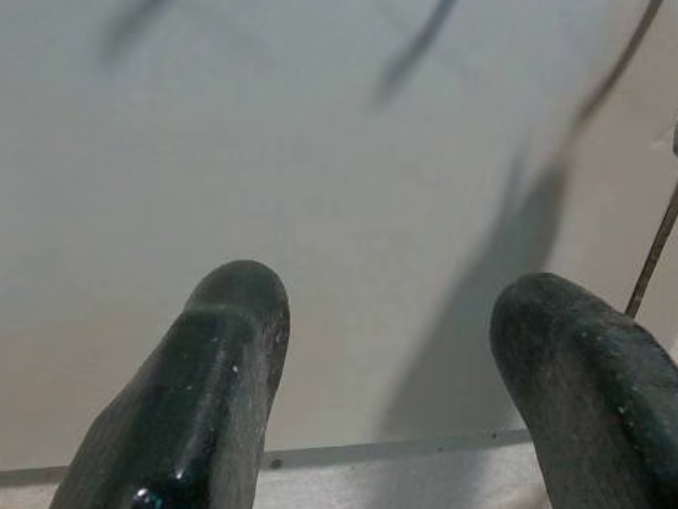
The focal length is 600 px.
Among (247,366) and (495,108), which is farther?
(495,108)

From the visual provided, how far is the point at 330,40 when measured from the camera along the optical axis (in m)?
0.143

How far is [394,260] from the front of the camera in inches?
6.94

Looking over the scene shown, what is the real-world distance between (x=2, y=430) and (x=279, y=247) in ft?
0.290

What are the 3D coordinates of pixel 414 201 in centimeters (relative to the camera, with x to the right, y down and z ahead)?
(2.2, -1.5, 17.0)

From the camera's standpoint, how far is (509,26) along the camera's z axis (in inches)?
6.18

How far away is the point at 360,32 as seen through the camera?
145 millimetres

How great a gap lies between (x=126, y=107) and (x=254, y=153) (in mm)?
32

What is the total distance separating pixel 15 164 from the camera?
13.2 centimetres

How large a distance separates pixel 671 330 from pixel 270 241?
0.580ft

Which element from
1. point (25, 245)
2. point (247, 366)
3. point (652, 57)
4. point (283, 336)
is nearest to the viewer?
point (247, 366)

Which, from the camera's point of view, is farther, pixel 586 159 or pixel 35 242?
pixel 586 159

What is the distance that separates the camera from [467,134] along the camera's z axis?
0.546 ft

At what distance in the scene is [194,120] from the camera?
141mm

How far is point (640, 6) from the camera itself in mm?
168

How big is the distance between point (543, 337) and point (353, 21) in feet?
0.308

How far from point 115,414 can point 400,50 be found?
0.385 feet

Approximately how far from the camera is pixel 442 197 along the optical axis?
0.566 feet

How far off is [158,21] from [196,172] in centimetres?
3.5

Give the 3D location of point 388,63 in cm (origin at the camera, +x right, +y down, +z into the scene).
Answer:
(1.3, -4.9, 15.0)

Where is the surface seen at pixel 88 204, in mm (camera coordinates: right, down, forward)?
(-59, -12, 141)

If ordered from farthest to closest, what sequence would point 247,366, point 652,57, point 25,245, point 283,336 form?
1. point 652,57
2. point 25,245
3. point 283,336
4. point 247,366

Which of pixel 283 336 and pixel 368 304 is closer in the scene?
pixel 283 336
